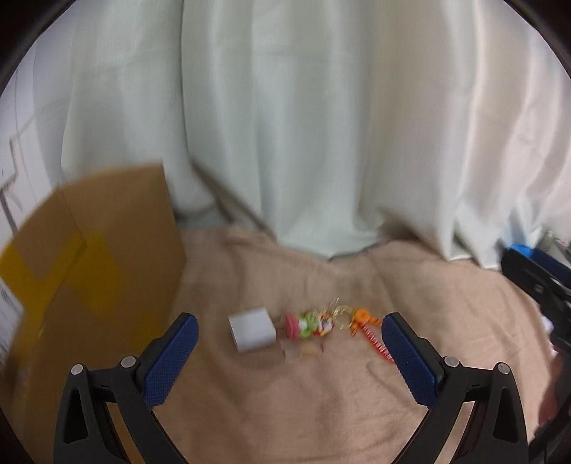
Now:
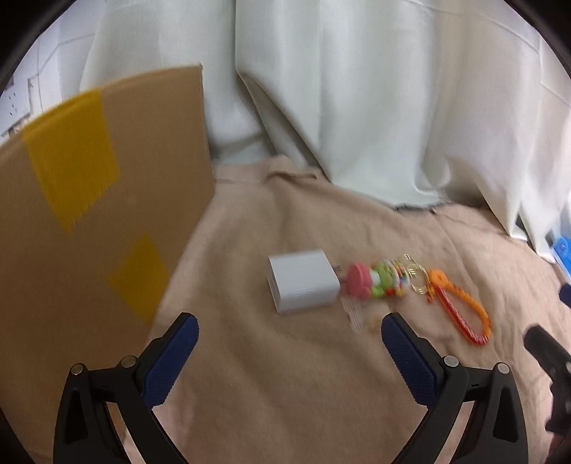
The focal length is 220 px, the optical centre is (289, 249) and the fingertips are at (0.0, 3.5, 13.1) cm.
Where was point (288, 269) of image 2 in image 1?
[242, 324]
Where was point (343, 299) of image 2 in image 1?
[281, 341]
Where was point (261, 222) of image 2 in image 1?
[223, 285]
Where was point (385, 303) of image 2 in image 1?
[314, 340]
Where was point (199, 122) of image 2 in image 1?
[166, 208]
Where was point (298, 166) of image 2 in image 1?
[249, 230]
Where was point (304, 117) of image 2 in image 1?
[248, 194]
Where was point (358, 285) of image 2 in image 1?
[290, 331]
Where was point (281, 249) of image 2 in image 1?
[238, 306]
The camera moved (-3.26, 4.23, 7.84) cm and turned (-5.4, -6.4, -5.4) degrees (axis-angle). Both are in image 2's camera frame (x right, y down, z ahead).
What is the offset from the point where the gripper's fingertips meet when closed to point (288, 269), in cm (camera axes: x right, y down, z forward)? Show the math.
Same point in image 1: (242, 324)
Lens distortion: too large to triangulate
Estimated depth ≈ 15.7 cm
Right of the camera = (x - centre x) × depth / focal length = (288 - 289) × 15.7 / 220 = -0.1 cm
Down from the camera = (y - centre y) × depth / focal length = (269 - 249) × 15.7 / 220 = 1.4 cm
From the fingertips = (right, down, depth) - fingertips = (-0.1, 1.4, 15.7) - (0.0, 3.5, 13.1) = (-0.1, -2.1, 2.6) cm
Would the fingertips close on that exact spot? no
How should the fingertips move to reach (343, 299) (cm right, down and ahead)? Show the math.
Same point in image 1: (281, 341)
Lens distortion: too large to triangulate
Estimated depth ≈ 16.8 cm
Right of the camera ≈ 4.3 cm
Down from the camera ≈ 4.0 cm
From the fingertips = (right, down, depth) - fingertips = (4.3, 4.0, 16.8) - (0.0, 3.5, 13.1) = (4.3, 0.5, 3.7) cm
Would the fingertips close on that exact spot? no
